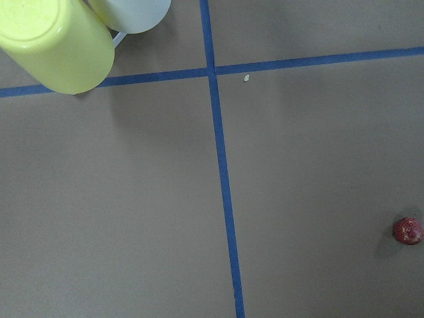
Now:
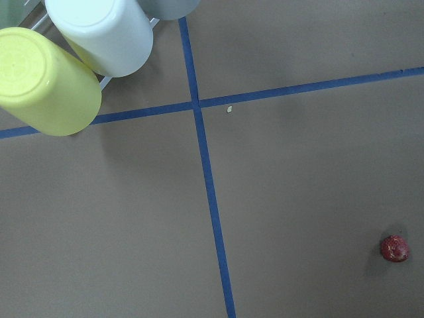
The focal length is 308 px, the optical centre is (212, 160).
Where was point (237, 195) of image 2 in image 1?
[249, 168]
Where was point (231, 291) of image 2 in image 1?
[238, 266]
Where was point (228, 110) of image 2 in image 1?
[245, 79]
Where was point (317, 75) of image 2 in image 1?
[340, 46]
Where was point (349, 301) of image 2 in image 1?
[357, 281]
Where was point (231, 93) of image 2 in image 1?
[249, 61]
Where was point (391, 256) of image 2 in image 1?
[405, 238]
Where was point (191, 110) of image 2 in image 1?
[206, 77]
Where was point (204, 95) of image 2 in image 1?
[220, 62]
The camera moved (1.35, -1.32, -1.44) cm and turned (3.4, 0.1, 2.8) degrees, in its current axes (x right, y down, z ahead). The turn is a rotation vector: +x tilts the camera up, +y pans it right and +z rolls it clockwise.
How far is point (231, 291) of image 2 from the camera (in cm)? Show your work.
Match in image 1: (238, 266)
Lens distortion: small
With the camera's turn undone = (238, 266) rotated by (-3.4, -0.1, -2.8) degrees = (244, 285)
Parallax in x = 244 - 231 = 13 px
Pixels from centre = 244 - 212 = 32 px
Depth = (focal length * move right - pixels from centre * move ahead) / parallax = (308 * 1.35 - 32 * (-1.44)) / 13 = (415.8 - (-46.08)) / 13 = 461.88 / 13 = 35.5 cm
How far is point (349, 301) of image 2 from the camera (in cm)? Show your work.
Match in image 1: (357, 281)
Lens distortion: small
With the camera's turn undone = (357, 281) rotated by (-3.4, -0.1, -2.8) degrees = (366, 295)
Parallax in x = 366 - 349 = 17 px
Pixels from centre = 366 - 212 = 154 px
Depth = (focal length * move right - pixels from centre * move ahead) / parallax = (308 * 1.35 - 154 * (-1.44)) / 17 = (415.8 - (-221.76)) / 17 = 637.56 / 17 = 37.5 cm
